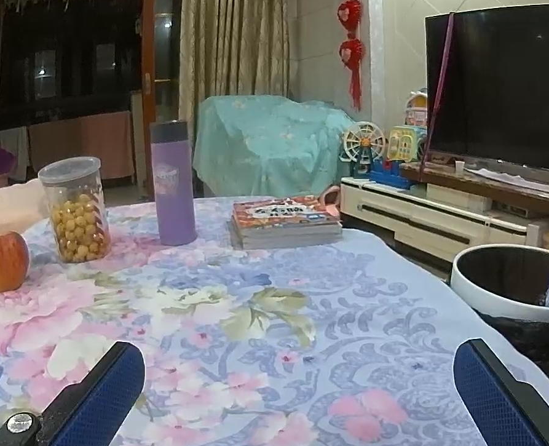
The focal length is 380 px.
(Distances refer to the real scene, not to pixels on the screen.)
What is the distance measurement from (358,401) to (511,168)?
1510mm

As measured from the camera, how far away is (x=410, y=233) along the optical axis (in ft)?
5.658

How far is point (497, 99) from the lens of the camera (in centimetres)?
136.6

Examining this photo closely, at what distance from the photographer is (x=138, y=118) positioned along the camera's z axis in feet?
11.572

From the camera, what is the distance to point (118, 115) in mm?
3580

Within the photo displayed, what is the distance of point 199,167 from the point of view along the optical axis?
2.635 metres

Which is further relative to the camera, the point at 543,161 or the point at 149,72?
the point at 149,72

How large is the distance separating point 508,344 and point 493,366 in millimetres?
268

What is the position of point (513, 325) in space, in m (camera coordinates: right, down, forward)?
(0.227, 0.096, 0.300)

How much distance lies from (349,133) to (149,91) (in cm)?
159.6

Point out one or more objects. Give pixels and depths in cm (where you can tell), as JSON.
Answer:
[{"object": "purple bottle", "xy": [174, 184], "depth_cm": 57.1}, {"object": "white trash bin", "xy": [486, 289]}, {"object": "apple", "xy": [2, 262], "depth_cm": 41.4}, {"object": "floral tablecloth", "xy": [252, 323], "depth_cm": 36.1}]

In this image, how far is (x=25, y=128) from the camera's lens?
3155 mm

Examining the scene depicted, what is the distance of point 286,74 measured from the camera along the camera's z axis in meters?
3.002

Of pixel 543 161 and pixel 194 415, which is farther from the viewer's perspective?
pixel 543 161

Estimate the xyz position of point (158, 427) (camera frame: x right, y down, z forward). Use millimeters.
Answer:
(-83, 141, 229)

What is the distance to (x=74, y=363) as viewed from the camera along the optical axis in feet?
0.967

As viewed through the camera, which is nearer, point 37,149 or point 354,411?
point 354,411

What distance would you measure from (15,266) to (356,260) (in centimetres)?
47.3
